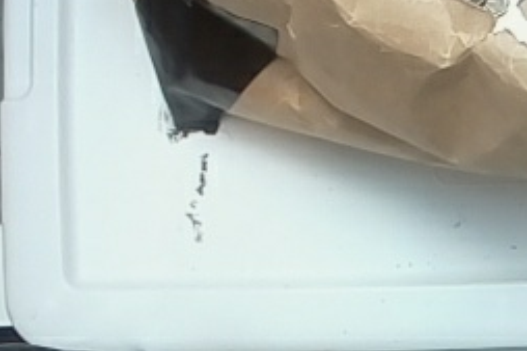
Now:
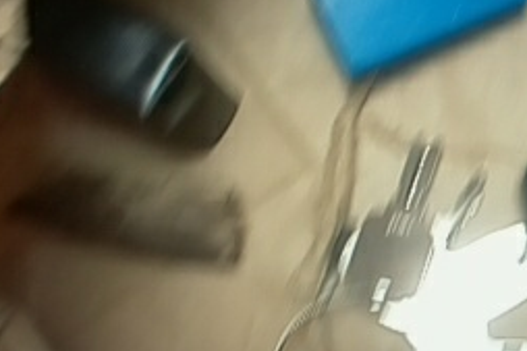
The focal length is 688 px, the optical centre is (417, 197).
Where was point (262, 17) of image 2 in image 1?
out of view
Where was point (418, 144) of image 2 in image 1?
out of view
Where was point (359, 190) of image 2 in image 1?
out of view
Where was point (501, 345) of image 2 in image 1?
out of view
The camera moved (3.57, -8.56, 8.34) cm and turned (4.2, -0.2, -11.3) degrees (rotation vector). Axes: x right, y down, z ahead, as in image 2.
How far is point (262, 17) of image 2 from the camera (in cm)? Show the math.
Match in image 1: out of view, so can't triangulate
Depth by eye ~ 21.4 cm
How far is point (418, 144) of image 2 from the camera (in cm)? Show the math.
Match in image 1: out of view, so can't triangulate
Depth by eye ~ 20.9 cm
